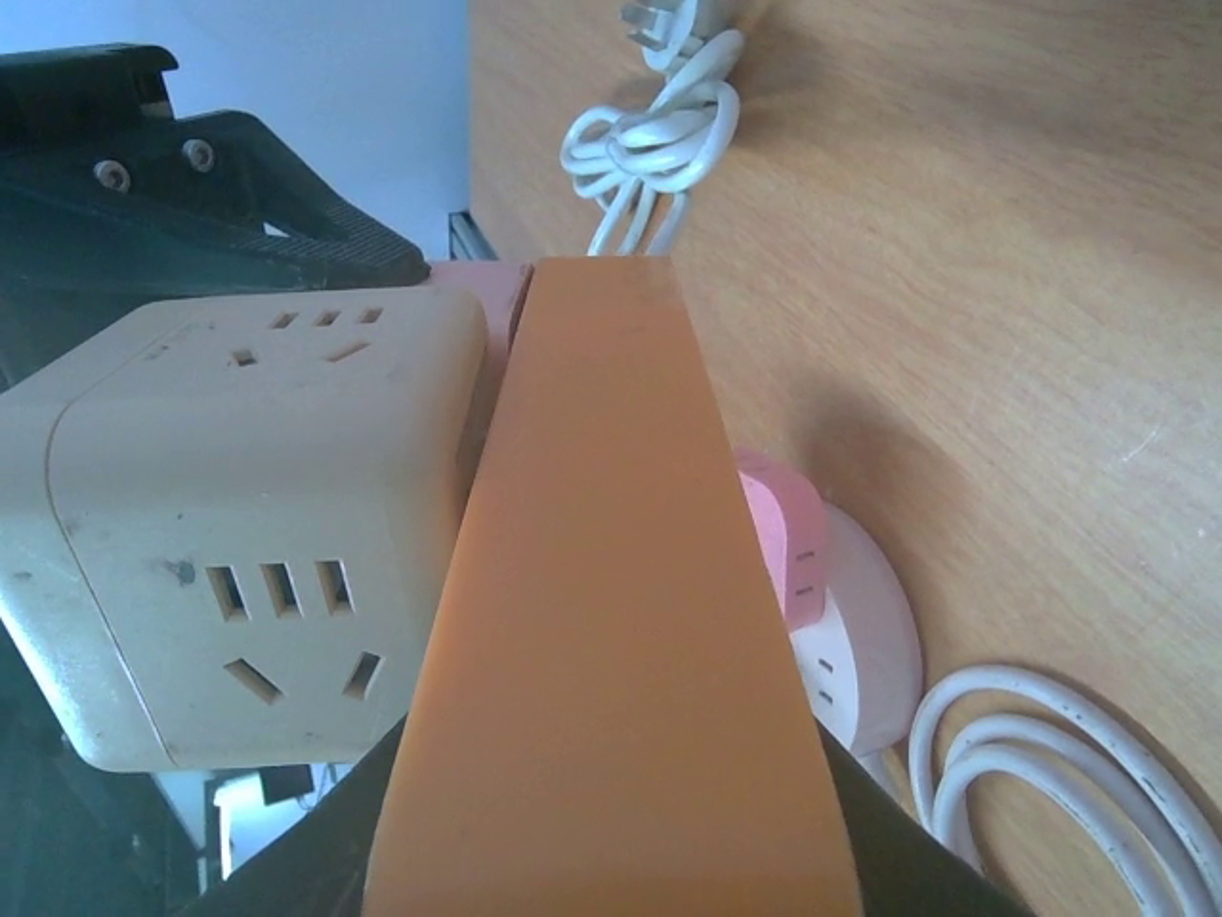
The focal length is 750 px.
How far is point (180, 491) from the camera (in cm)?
9.6
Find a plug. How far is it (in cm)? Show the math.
Position in the image: (673, 27)
Edges: (631, 36), (715, 36)
Size in the image = 715 - 631 = 84 px
True size ~ 3.2 cm
Depth = focal length * true size / size in the image = 750 * 3.2 / 84 = 28.6 cm
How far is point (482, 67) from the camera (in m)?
0.601
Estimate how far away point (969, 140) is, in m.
0.202
